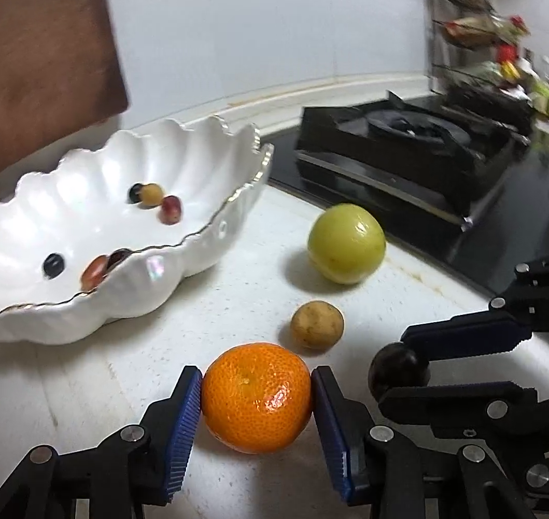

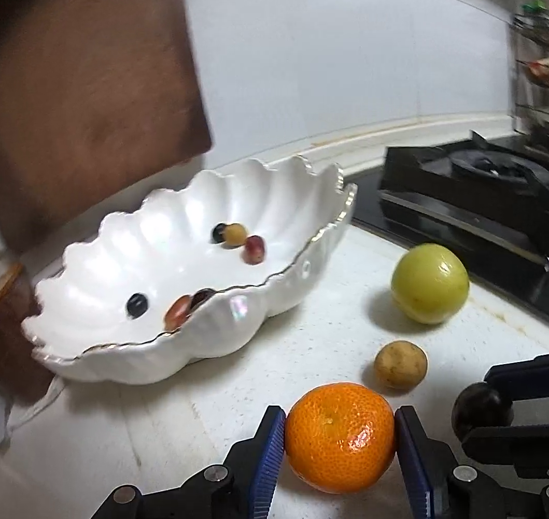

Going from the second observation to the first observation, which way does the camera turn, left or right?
Right
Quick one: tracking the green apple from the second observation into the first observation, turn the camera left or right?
Left
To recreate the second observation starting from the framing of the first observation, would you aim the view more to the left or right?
Left
